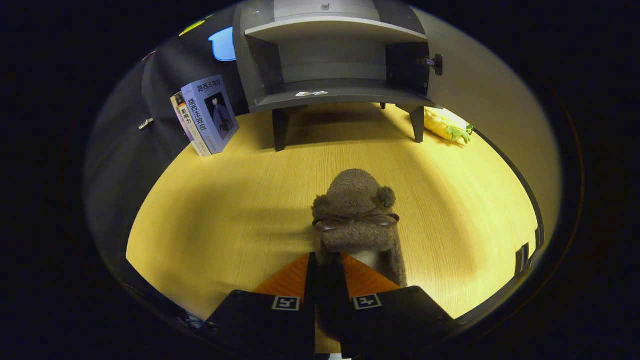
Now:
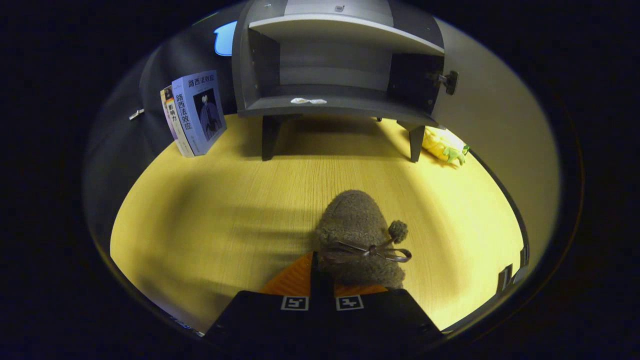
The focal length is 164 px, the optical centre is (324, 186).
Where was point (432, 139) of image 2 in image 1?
[434, 120]
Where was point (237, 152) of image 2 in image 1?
[252, 146]
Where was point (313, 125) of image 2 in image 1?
[321, 117]
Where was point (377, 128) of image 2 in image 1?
[382, 115]
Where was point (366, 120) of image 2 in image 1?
[371, 108]
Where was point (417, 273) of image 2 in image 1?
[430, 250]
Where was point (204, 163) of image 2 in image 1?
[221, 160]
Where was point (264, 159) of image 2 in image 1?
[277, 150]
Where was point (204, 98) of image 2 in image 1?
[214, 101]
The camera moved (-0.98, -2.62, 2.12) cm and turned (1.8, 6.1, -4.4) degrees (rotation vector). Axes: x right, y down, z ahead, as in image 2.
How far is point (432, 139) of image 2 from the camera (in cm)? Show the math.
In image 1: (434, 120)
Lens distortion: too large to triangulate
Depth by eye ≈ 32.6 cm
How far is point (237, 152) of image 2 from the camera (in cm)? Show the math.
In image 1: (252, 146)
Lens distortion: too large to triangulate
Depth by eye ≈ 33.1 cm
